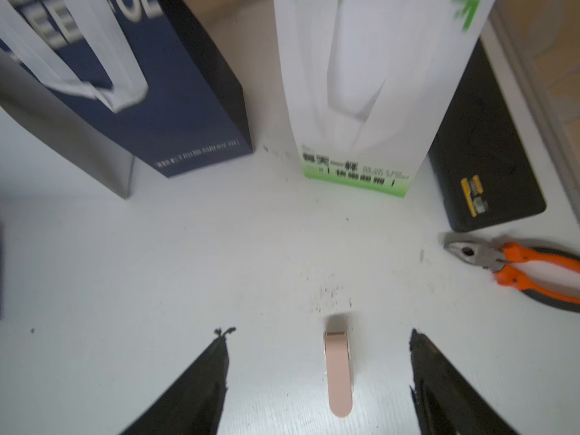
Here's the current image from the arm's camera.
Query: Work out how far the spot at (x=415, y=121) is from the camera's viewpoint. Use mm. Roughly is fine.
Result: 169 millimeters
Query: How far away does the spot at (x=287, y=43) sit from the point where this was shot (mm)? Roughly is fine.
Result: 152 millimeters
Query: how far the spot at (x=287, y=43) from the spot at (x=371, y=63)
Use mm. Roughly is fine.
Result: 54 millimeters
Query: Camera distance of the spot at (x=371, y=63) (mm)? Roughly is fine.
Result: 145 millimeters
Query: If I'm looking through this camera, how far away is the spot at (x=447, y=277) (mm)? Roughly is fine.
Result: 254 millimeters
